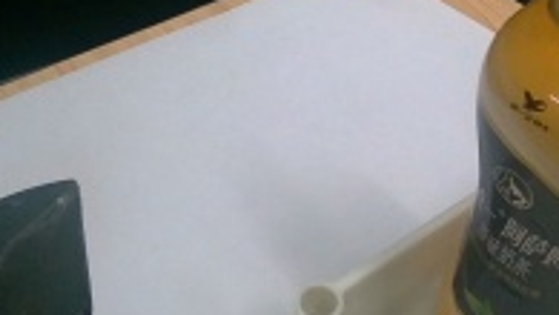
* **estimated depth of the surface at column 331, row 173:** 30.2 centimetres
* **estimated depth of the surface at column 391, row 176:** 29.8 centimetres
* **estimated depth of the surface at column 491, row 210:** 17.1 centimetres
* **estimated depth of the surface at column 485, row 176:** 16.5 centimetres
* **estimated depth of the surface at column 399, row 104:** 33.6 centimetres
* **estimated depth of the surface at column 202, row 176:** 30.5 centimetres
